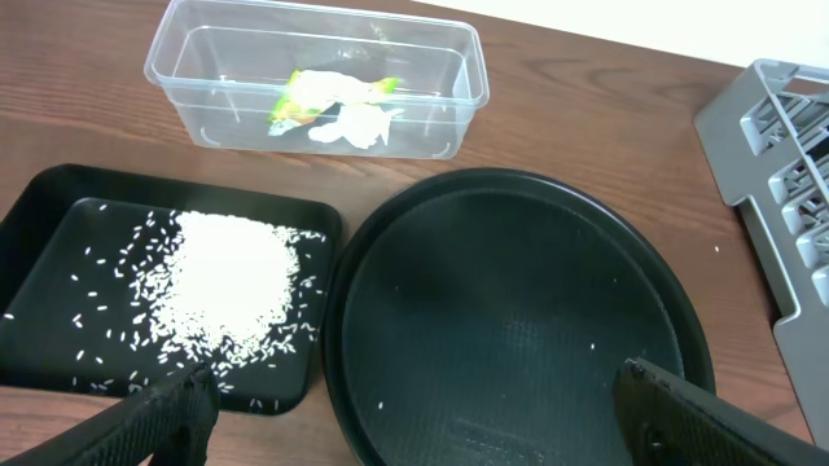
Under 260mm from my fingertips to the black tray at (x=38, y=233)? Write 1 for yes and 0 for no.
0
How much reach is still needed along the approach axis to get level with the round tray at (x=520, y=322)? Use mm.
255
How far is the wrapper at (x=317, y=95) beyond where the jaws currently end, along the gripper axis? Use mm.
337
you're the gripper. is the rice at (x=228, y=280) less than 830mm from your fingertips? Write 1 for yes and 0 for no.
1
right shift needed to reach the round tray at (x=520, y=322)? Write 1 for yes and 0 for no.
1
Which way must you shift to be aligned with the wrapper at (x=317, y=95): left or right?
left
